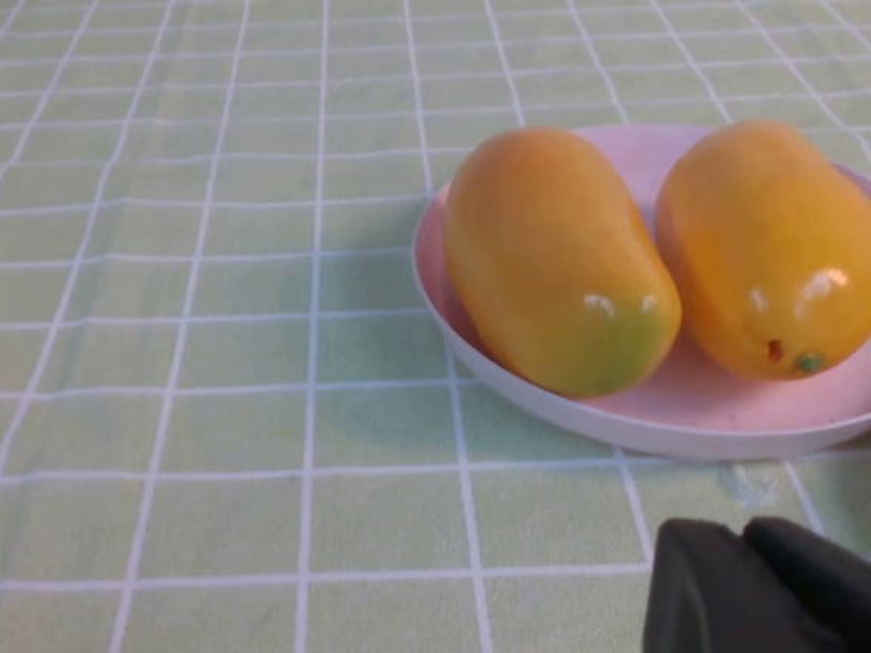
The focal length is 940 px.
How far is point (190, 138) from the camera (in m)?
0.459
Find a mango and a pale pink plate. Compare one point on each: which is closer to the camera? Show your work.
Mango: at (559, 275), depth ≈ 27.2 cm
Pale pink plate: at (691, 412), depth ≈ 30.0 cm
Compare the depths: 27.2 < 30.0
Closer: mango
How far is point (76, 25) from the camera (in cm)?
57.3
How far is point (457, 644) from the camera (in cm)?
24.4
